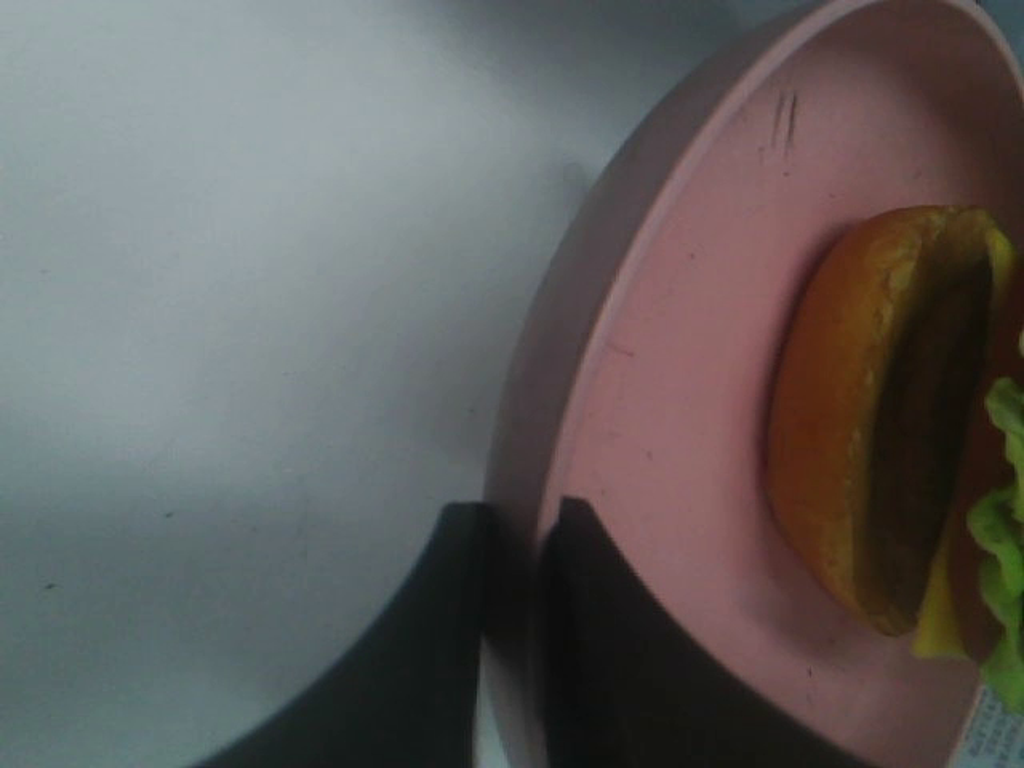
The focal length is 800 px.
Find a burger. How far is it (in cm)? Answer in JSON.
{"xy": [879, 418], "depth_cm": 15.4}
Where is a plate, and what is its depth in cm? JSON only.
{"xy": [690, 400], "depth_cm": 15.4}
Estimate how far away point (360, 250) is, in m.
0.249
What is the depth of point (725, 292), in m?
0.156
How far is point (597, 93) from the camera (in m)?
0.295
